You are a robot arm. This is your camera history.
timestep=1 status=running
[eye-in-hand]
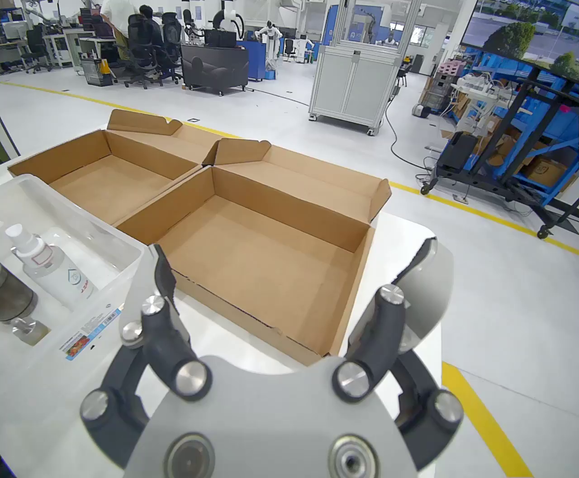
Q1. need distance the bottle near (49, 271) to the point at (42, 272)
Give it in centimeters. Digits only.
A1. 0.6

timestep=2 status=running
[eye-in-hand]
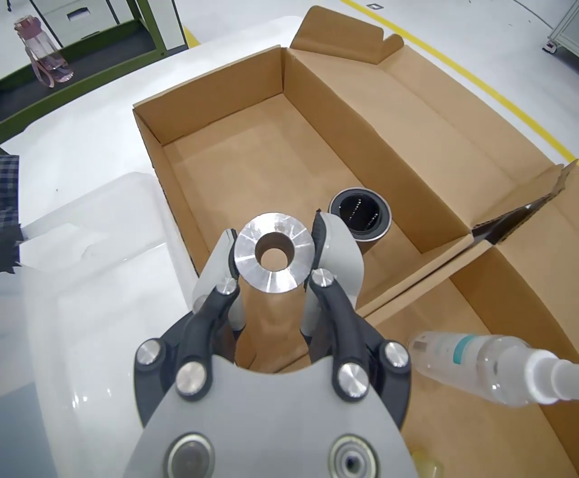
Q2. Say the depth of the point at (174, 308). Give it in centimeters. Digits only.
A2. 22.8

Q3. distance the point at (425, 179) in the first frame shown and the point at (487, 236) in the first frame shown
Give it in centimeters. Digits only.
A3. 76.7

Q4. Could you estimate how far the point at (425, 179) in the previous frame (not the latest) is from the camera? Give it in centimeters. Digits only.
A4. 198.9

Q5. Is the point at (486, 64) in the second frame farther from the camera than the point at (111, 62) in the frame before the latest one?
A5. nope

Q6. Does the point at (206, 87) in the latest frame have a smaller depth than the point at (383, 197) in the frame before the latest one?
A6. yep

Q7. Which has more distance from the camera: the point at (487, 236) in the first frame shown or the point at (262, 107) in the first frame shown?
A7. point at (262, 107) in the first frame shown

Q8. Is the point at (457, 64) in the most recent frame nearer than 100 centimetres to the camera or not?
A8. nope

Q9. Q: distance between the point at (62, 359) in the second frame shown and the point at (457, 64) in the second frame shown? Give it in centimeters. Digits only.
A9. 224.4

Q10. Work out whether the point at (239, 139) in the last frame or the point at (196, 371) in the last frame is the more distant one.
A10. point at (239, 139) in the last frame

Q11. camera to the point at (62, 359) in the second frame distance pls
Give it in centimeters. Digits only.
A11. 21.3

